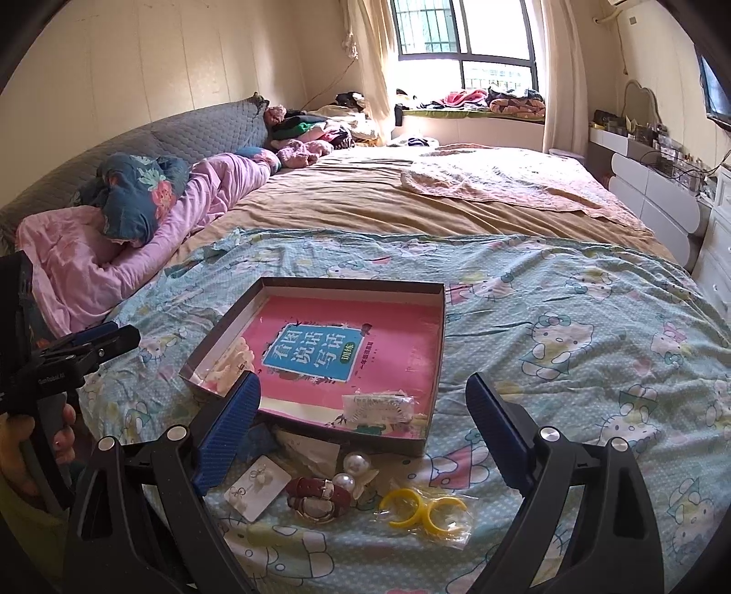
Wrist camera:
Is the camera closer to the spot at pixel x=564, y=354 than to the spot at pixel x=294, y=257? Yes.
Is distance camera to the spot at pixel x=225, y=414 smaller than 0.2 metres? Yes.
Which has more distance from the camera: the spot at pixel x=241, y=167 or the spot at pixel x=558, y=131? The spot at pixel x=558, y=131 lies farther out.
